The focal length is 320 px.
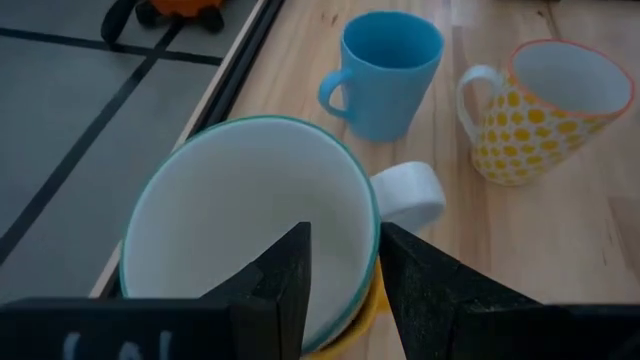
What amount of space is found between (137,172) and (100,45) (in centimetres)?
102.5

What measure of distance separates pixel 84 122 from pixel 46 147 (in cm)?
18.9

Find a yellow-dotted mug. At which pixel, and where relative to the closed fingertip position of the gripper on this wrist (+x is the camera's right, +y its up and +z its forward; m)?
(536, 119), offset (0.144, 0.065, 0.122)

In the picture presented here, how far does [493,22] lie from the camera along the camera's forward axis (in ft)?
1.498

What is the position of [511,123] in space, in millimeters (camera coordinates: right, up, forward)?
(147, 47, 249)

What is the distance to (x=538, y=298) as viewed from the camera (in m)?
0.252

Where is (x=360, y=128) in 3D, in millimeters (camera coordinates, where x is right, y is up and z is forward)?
(38, 55, 324)

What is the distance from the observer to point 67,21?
1993 millimetres

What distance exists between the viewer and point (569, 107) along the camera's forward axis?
0.265 m

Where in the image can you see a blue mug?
(389, 69)

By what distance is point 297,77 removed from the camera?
15.46 inches

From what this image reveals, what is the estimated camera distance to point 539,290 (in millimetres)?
255

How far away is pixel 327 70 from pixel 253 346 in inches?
15.46

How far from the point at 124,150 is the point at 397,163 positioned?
4.836 feet

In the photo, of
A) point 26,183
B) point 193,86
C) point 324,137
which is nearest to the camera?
point 324,137

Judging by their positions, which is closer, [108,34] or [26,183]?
[26,183]

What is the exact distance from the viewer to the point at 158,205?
0.376ft

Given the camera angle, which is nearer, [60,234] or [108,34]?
[60,234]

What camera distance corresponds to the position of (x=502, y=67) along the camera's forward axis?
402mm
